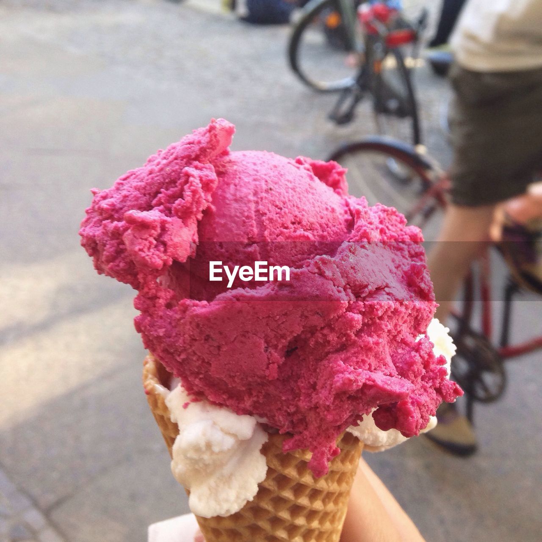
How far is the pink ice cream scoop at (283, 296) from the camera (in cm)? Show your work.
Edge pixels: (213, 119), (411, 436)
Actual size ≈ 9.6 cm
Size in the image = √((411 − 213)² + (436 − 119)²) = 374 px
Focal length ≈ 650 px
Depth = focal length × actual size / size in the image = 650 × 9.6 / 374 = 16.7 cm
